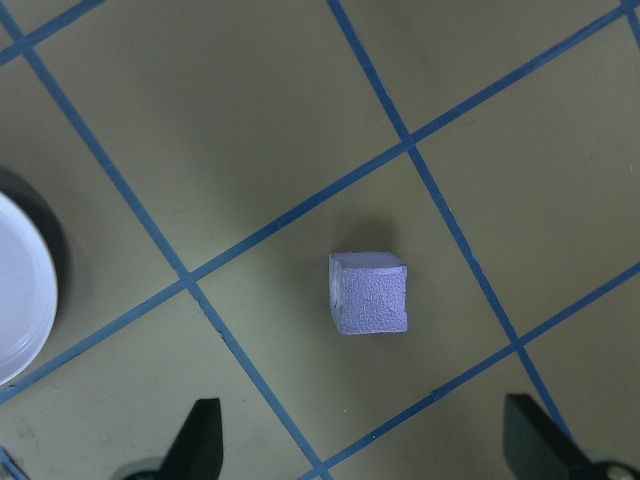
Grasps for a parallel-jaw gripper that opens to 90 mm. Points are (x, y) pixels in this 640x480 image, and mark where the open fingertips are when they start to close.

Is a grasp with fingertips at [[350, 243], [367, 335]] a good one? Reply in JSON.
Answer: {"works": true}

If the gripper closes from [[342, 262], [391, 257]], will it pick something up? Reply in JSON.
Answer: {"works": false, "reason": "too_narrow"}

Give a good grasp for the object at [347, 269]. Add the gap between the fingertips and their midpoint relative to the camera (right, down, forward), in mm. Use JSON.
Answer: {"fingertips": [[324, 291], [408, 288]], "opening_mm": 76, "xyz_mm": [36, 47, 411]}

